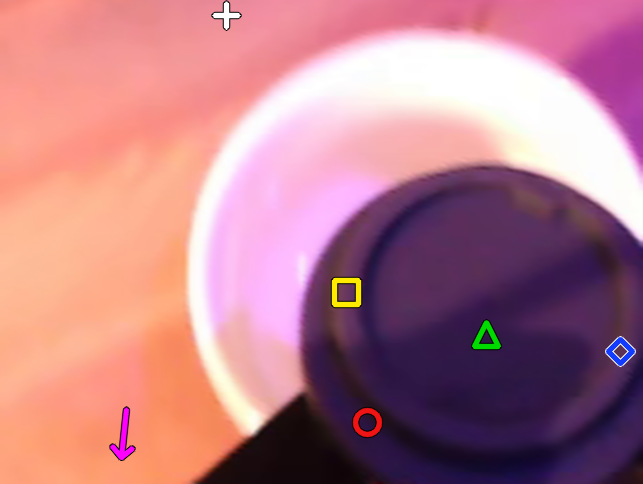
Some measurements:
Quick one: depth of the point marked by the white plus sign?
around 29.7 cm
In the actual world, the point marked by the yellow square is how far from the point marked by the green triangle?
around 1.2 cm
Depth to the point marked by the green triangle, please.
around 8.9 cm
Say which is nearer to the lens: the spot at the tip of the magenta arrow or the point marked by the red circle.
the point marked by the red circle
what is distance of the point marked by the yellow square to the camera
around 9.2 cm
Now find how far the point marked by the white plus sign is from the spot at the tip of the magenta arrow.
around 12.0 cm
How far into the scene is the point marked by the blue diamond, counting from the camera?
around 8.7 cm
